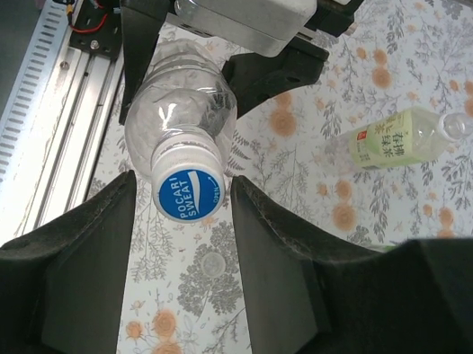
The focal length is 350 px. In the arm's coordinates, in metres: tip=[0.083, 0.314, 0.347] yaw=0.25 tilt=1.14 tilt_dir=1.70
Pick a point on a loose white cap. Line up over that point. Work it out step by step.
Loose white cap: at (211, 264)
Going straight down, the gripper lands at: (182, 182)
Error right in the picture ≈ 0.126 m
Error up in the picture ≈ -0.065 m
Picture right, in the arm's axes = (cos(yaw), sin(yaw)) = (cos(0.25), sin(0.25)) = (0.969, 0.247)
Picture up, in the arm's axes = (-sin(yaw), cos(yaw)) = (-0.247, 0.969)
Move = error right · picture right + error up · picture up = 0.126 · (0.969, 0.247) + (-0.065) · (-0.247, 0.969) = (0.138, -0.032) m
Goal = tip + move = (0.083, 0.314) + (0.138, -0.032) = (0.221, 0.282) m
Length of the move = √(0.138² + (-0.032)²) = 0.142 m
Lined up already (within 0.02 m)? 0.142 ≥ 0.02, so no
